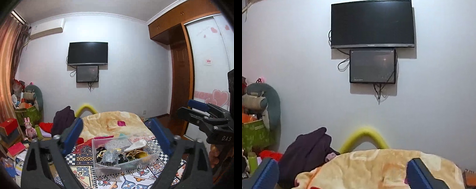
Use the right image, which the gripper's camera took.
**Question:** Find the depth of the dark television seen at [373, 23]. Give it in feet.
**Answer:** 5ft.

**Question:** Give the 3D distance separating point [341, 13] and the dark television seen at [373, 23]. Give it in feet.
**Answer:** 1ft.

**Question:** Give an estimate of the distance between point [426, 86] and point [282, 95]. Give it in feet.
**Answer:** 5ft.

